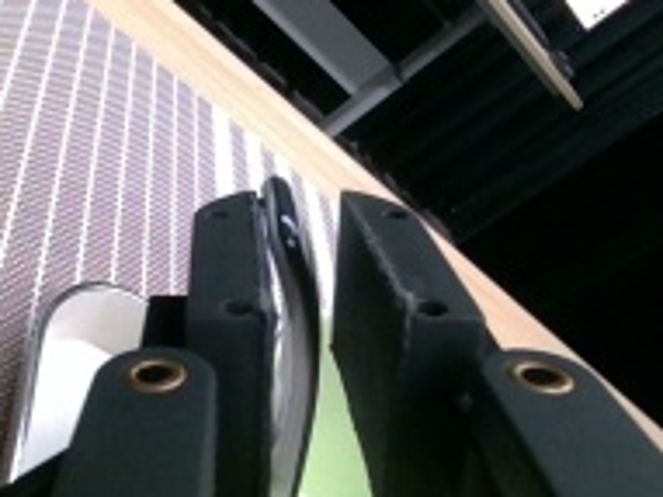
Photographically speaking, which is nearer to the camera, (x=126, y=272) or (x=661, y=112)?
(x=126, y=272)

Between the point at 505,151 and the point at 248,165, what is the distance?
8.126 ft

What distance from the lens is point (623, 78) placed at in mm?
2586

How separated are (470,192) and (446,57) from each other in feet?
1.814

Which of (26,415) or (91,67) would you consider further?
(91,67)

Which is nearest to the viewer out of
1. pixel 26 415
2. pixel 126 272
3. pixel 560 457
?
pixel 560 457

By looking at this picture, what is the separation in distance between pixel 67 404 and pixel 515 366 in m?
0.144

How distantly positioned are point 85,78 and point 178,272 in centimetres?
9.0

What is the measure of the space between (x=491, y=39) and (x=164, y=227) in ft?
7.779

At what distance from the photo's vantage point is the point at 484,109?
2.633 metres

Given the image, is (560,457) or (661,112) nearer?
(560,457)

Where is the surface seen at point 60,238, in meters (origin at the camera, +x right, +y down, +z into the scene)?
(-0.084, -0.003, 0.225)

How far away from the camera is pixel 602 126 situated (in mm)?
2643

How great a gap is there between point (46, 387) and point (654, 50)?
2.677m

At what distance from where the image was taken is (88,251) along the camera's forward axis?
0.232 m

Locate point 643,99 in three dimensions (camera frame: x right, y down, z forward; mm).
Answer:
(1009, -494, 2591)

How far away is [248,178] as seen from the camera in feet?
1.163

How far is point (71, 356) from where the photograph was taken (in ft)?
0.646

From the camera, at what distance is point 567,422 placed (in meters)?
0.066

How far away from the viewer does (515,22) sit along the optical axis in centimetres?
172.1

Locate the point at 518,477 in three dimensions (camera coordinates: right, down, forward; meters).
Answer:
(0.015, 0.018, 0.064)

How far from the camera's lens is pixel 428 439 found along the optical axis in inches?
3.17

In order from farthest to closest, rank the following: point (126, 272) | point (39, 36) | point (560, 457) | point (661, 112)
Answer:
1. point (661, 112)
2. point (39, 36)
3. point (126, 272)
4. point (560, 457)
